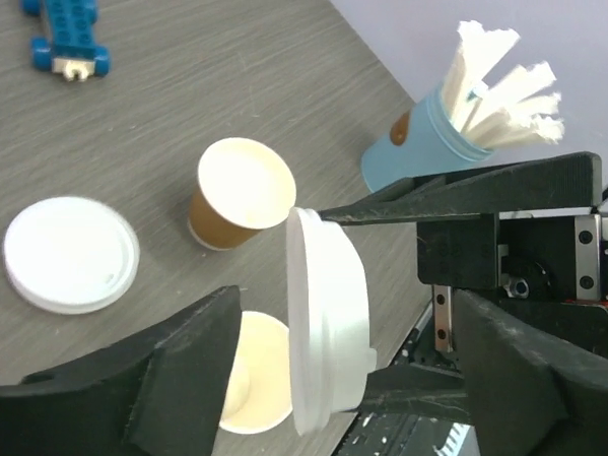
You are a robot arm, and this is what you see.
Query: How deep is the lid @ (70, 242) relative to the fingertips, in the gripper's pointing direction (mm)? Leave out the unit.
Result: 144
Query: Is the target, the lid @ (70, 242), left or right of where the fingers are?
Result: left
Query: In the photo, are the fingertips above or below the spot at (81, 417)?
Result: above
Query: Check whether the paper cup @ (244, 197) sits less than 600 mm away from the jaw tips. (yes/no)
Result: yes
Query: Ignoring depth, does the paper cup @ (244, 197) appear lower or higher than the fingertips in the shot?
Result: higher
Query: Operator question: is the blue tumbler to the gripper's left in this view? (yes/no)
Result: no
